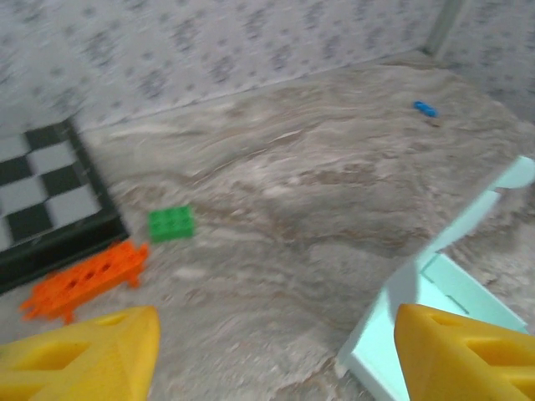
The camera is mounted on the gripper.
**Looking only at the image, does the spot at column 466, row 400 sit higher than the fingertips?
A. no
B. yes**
A

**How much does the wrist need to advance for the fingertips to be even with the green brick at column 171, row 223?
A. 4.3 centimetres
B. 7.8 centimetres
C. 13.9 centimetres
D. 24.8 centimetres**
D

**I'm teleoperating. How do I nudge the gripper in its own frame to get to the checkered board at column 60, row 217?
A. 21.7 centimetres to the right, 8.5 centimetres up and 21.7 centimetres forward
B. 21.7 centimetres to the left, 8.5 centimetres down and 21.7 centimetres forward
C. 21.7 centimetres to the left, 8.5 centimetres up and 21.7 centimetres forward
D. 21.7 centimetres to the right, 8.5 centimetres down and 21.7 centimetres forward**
B

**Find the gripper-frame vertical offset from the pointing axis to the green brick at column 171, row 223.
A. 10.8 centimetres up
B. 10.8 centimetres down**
B

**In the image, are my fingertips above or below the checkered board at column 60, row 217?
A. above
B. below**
B

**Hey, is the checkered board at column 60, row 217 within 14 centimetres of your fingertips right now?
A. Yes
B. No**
B

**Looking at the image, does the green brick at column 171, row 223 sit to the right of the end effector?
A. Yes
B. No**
B

